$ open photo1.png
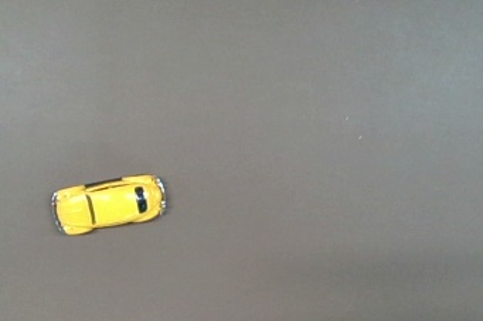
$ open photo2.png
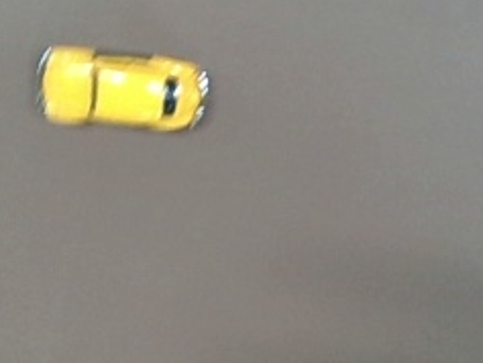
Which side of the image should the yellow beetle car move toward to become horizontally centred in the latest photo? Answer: right
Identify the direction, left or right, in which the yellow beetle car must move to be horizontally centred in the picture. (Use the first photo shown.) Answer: right
